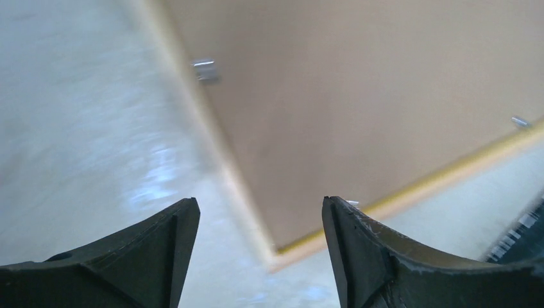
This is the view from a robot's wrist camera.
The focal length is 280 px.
estimated 3D distance, the spot at pixel x=421, y=183 to the spot at pixel x=360, y=226: 22.1 cm
range to the spot at pixel x=339, y=231: 13.0 cm
farther from viewpoint the spot at pixel x=360, y=226 vs the spot at pixel x=470, y=95: the spot at pixel x=470, y=95
lens-to-spot at pixel x=421, y=183 distance: 28.6 cm
the spot at pixel x=179, y=259 depth from viewpoint: 11.9 cm
lens-to-spot at pixel x=213, y=246 distance: 27.5 cm
sensor-to-spot at pixel x=45, y=187 distance: 24.1 cm
dist the spot at pixel x=213, y=246 to the spot at pixel x=179, y=259: 16.4 cm
